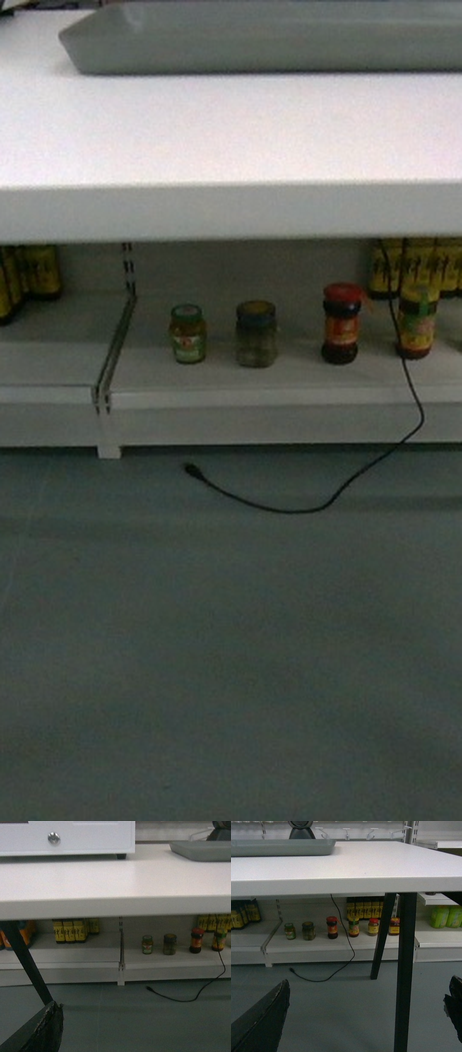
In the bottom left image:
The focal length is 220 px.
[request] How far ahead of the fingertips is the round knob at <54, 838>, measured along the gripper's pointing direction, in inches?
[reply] 14.5 in
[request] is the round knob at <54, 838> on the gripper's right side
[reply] nope
